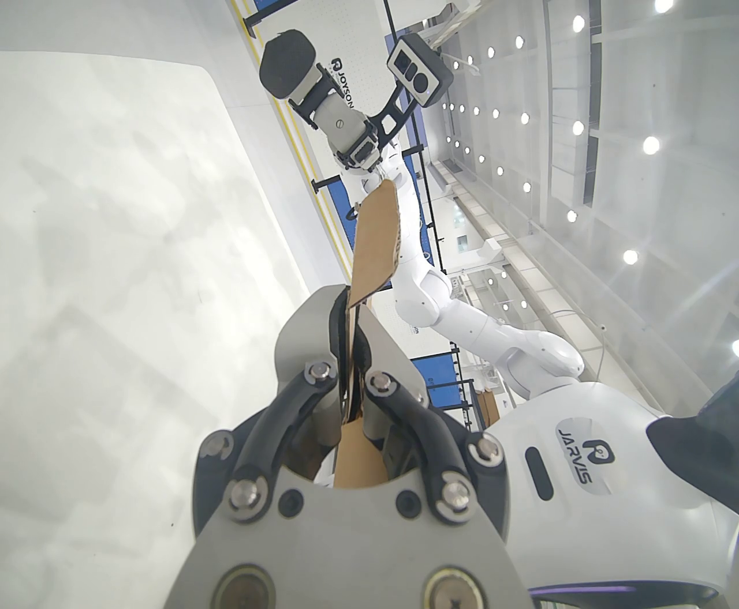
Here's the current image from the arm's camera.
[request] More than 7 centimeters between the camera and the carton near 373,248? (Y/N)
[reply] Y
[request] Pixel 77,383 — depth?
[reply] ~22.0 centimeters
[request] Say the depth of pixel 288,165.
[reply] ~251.2 centimeters
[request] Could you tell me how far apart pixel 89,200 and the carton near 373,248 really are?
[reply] ~31.6 centimeters
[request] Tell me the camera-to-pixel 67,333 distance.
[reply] ~22.1 centimeters
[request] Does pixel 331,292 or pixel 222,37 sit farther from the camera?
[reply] pixel 222,37
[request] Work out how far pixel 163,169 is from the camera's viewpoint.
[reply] ~35.6 centimeters
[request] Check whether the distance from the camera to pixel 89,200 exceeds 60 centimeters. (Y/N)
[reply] N
